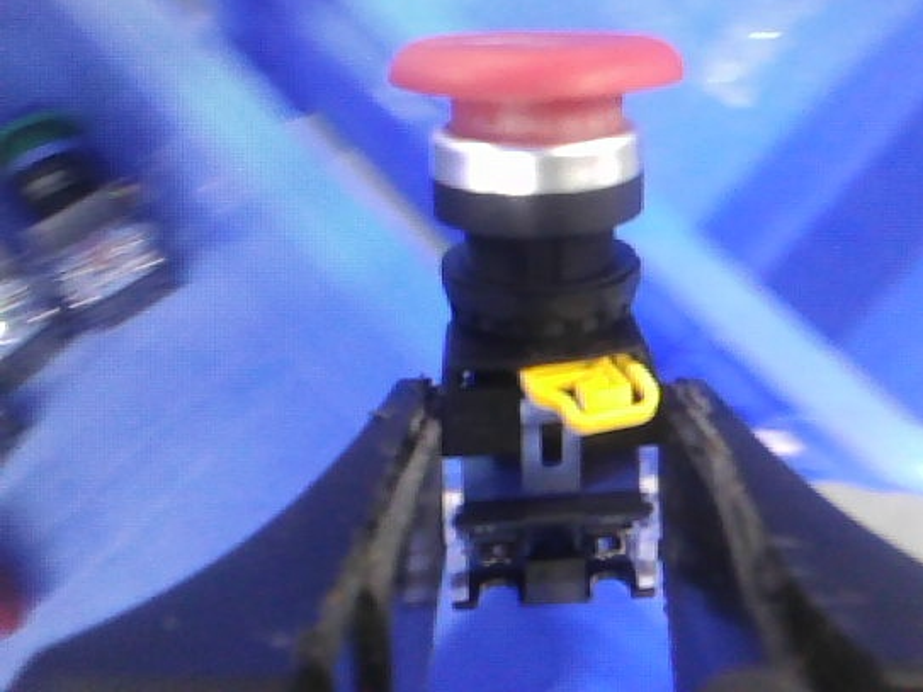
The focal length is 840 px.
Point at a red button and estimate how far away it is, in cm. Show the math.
Location: (522, 87)
Endpoints: (408, 89), (641, 89)
Size in the image = 641 − 408 = 233 px
True size ≈ 3.0 cm
Distance from the camera = focal length × true size ÷ size in the image = 840 × 3.0 ÷ 233 = 10.8 cm
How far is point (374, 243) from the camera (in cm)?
19.4
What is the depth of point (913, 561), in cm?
7.3
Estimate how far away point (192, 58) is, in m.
0.21
